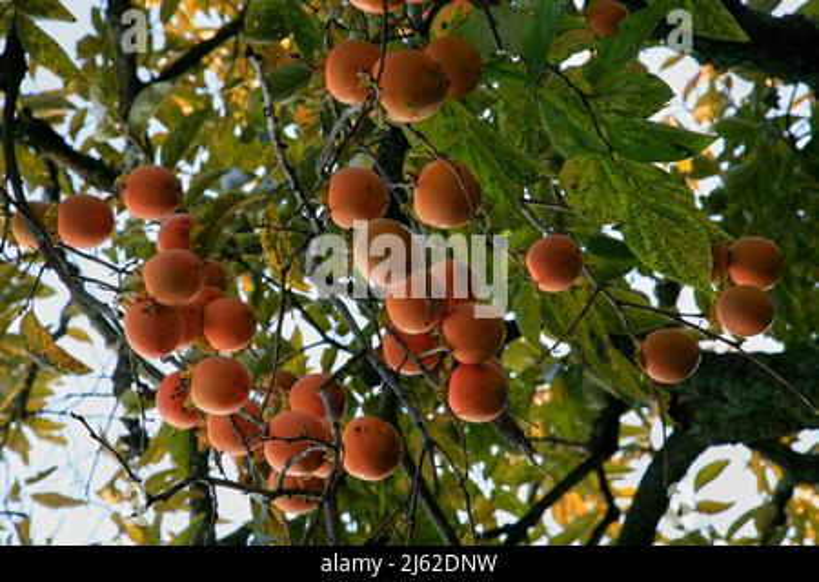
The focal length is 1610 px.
### Quick one: depth of the persimmon fruit at (x=384, y=253) in feet? Answer in a sentence.
Relative to the camera, the persimmon fruit at (x=384, y=253) sits at a depth of 4.6 feet.

### Quick one: depth of the surface at (x=221, y=313) in feet? Answer in a sentence.
Relative to the camera, the surface at (x=221, y=313) sits at a depth of 5.0 feet.

### Quick one: depth of the tree branch at (x=657, y=486) in feet? Answer in a sentence.
Relative to the camera, the tree branch at (x=657, y=486) sits at a depth of 7.6 feet.

### Quick one: depth of the green leaf at (x=665, y=226) in feet? Answer in a sentence.
Relative to the camera, the green leaf at (x=665, y=226) sits at a depth of 4.7 feet.

### Quick one: depth of the ripe persimmon at (x=410, y=86) in feet? Answer in a sentence.
Relative to the camera, the ripe persimmon at (x=410, y=86) sits at a depth of 4.3 feet.

